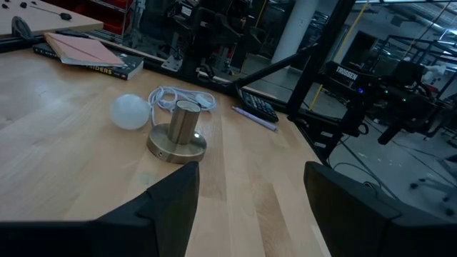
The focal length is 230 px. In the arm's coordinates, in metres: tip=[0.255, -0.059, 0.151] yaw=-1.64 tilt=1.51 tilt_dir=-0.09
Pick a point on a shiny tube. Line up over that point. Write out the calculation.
Shiny tube: pixel (178, 135)
Spot straight below the gripper: below the image
Offset right in the image ≈ -0.051 m
Offset up in the image ≈ 0.233 m
Image right, in the arm's axes = (cos(yaw), sin(yaw)) = (cos(-1.64), sin(-1.64)) = (-0.069, -0.998)
Image up, in the arm's axes = (-sin(yaw), cos(yaw)) = (0.998, -0.069)
Move = offset right × image right + offset up × image up = -0.051 × (-0.069, -0.998) + 0.233 × (0.998, -0.069) = (0.236, 0.035) m
New position = tip + move = (0.255, -0.059) + (0.236, 0.035) = (0.491, -0.024) m
Length of the move = √(0.236² + 0.035²) = 0.239 m
Lined up already (within 0.02 m)? 0.239 ≥ 0.02, so no
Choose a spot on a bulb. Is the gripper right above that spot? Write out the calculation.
Bulb: pixel (130, 112)
Spot straight below the gripper: below the image
Offset right in the image ≈ -0.133 m
Offset up in the image ≈ 0.243 m
Image right, in the arm's axes = (cos(yaw), sin(yaw)) = (cos(-1.64), sin(-1.64)) = (-0.069, -0.998)
Image up, in the arm's axes = (-sin(yaw), cos(yaw)) = (0.998, -0.069)
Move = offset right × image right + offset up × image up = -0.133 × (-0.069, -0.998) + 0.243 × (0.998, -0.069) = (0.252, 0.116) m
New position = tip + move = (0.255, -0.059) + (0.252, 0.116) = (0.507, 0.057) m
Length of the move = √(0.252² + 0.116²) = 0.277 m
Lined up (within 0.02 m)? 0.277 ≥ 0.02, so no
